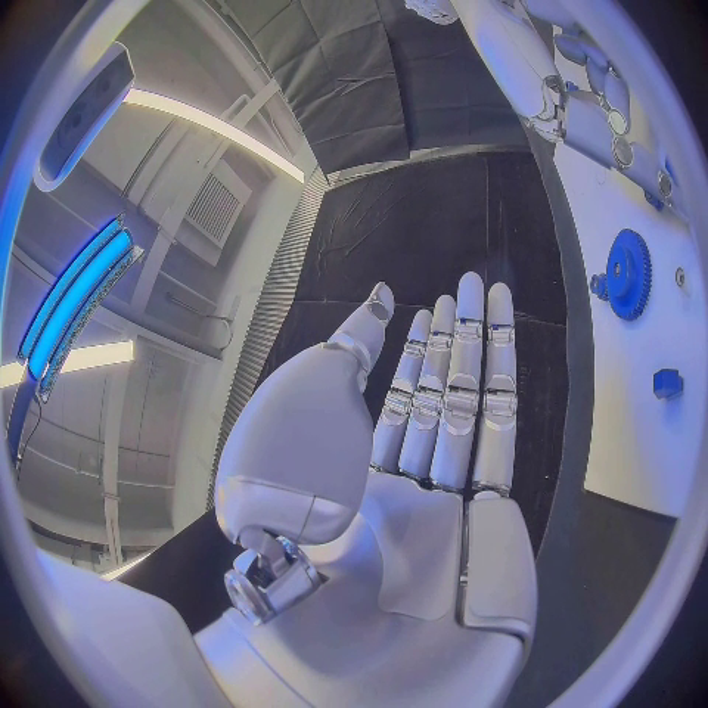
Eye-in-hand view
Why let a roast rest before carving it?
Resting helps the meat hold on to its juices when it's sliced.
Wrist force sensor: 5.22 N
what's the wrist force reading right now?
The wrist force sensor reads 5.22 N.
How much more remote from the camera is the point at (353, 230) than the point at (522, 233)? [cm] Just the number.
45.2
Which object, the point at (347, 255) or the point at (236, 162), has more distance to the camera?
point at (236, 162)
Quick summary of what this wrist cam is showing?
A fisheye view of a pale robot hand with its fingers extended, beside a white surface holding some blue parts, with part of another robot hand at the upper right.
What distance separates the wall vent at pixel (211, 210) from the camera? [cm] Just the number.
142.3
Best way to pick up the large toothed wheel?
Grip gently by opposite rim edges.
